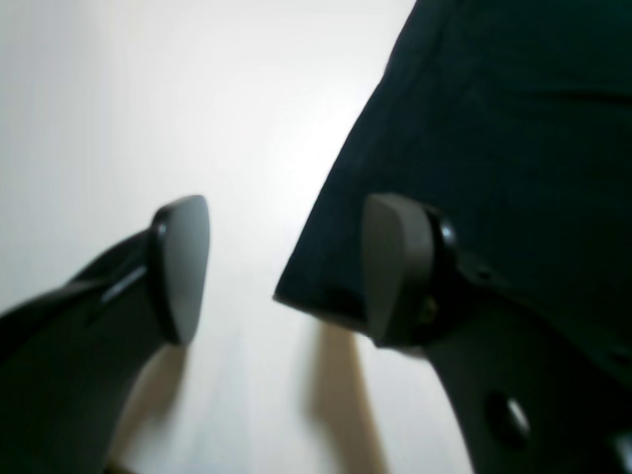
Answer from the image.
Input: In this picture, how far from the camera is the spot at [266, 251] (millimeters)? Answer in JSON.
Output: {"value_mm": 144}
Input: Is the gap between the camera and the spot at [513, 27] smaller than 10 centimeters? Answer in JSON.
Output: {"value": false}
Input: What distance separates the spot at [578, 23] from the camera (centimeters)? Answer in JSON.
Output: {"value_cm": 20.4}
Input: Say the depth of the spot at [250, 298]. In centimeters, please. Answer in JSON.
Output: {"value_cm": 13.7}
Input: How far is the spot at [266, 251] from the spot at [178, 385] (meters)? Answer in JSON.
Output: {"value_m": 0.059}
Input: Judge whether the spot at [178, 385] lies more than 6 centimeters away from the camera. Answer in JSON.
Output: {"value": true}
